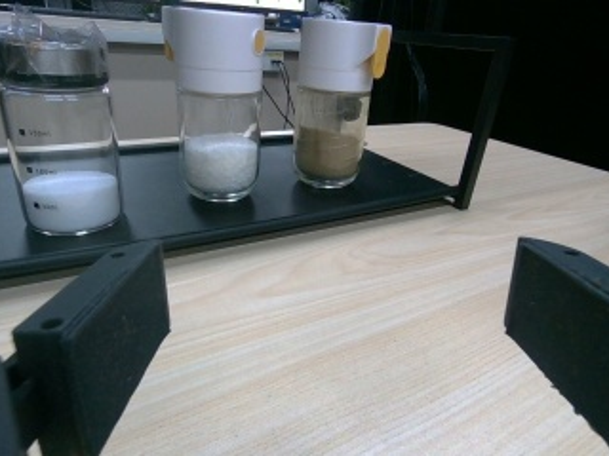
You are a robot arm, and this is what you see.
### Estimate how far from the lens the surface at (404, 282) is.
Roughly 25.0 centimeters

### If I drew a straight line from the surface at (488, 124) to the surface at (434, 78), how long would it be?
Roughly 123.7 centimeters

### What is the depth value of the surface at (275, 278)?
Roughly 24.3 centimeters

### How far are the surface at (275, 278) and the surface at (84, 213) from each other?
Roughly 12.0 centimeters

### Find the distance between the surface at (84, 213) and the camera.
Roughly 24.5 centimeters

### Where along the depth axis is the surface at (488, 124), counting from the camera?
Roughly 33.1 centimeters

